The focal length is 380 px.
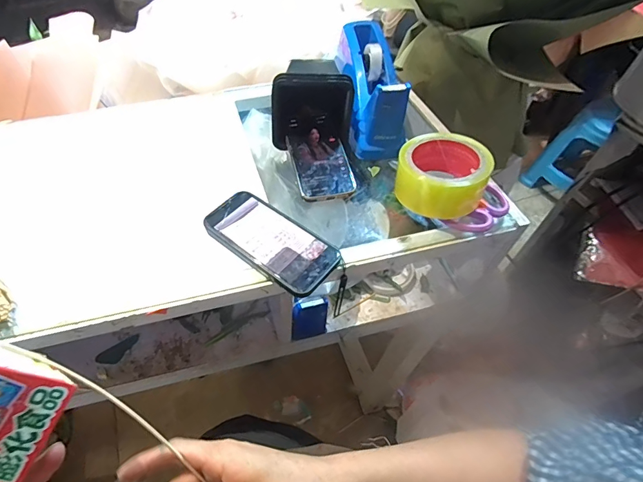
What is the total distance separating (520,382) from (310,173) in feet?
2.336

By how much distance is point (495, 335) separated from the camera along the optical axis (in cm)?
91.2

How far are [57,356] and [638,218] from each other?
0.997 metres

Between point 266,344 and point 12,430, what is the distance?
0.391m

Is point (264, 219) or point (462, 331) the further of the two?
point (462, 331)

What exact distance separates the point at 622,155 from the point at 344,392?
82.3cm

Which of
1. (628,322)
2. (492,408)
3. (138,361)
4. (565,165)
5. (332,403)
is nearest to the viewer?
(138,361)

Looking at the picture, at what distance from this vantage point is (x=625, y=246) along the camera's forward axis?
0.772 m

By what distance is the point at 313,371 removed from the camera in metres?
1.104

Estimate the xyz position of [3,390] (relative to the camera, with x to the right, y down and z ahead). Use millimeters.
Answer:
(-142, 67, 155)

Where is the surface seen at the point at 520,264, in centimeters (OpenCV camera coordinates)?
(47.7, 5.8, 99.9)

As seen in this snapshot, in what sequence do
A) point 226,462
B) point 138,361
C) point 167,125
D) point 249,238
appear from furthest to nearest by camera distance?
point 167,125, point 138,361, point 249,238, point 226,462

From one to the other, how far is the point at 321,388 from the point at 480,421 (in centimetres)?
40.2

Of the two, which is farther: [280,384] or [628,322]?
[280,384]

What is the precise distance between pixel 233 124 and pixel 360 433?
2.852 feet

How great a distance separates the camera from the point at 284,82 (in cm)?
48.5

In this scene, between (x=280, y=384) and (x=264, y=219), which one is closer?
(x=264, y=219)

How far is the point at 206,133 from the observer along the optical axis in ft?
1.971

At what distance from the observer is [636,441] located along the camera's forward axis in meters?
0.294

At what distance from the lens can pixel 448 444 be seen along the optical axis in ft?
1.038

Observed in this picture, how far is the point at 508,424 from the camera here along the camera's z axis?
89.4 cm

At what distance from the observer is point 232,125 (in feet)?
1.956

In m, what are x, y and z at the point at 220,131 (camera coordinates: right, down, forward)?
(-0.162, -0.174, 0.595)
